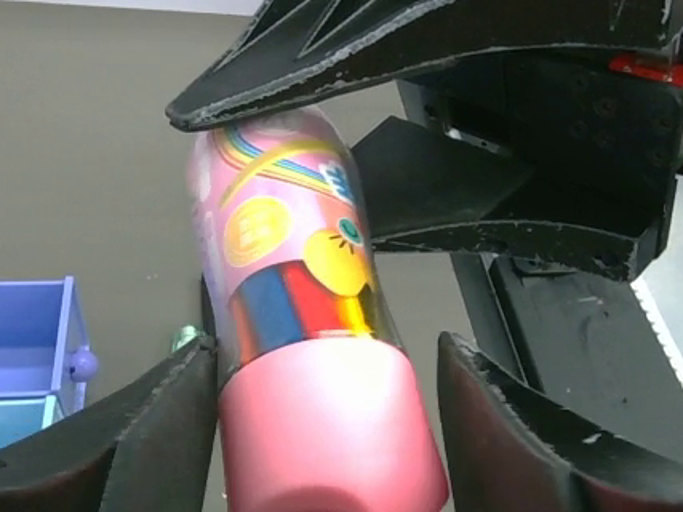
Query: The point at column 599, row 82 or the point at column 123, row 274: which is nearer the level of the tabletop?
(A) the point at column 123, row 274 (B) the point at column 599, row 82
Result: (A)
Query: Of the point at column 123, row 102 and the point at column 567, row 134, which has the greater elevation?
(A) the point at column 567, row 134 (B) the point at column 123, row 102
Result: (A)
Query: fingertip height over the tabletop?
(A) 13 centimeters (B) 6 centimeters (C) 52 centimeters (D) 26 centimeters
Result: (D)
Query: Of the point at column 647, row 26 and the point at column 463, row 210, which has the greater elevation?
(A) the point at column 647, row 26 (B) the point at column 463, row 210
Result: (A)
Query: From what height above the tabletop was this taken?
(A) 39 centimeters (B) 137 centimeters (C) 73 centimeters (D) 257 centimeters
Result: (A)
